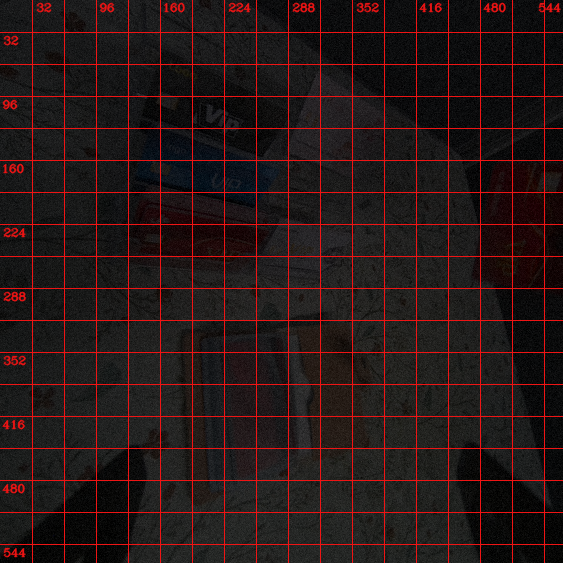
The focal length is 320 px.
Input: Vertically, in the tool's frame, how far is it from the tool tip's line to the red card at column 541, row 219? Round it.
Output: up: 4 centimeters
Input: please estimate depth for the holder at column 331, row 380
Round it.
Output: 28 centimeters
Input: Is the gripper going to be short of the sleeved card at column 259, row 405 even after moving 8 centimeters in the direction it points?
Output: yes
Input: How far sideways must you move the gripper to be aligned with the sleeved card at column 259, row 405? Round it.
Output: left: 3 centimeters
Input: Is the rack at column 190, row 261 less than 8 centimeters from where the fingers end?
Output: no
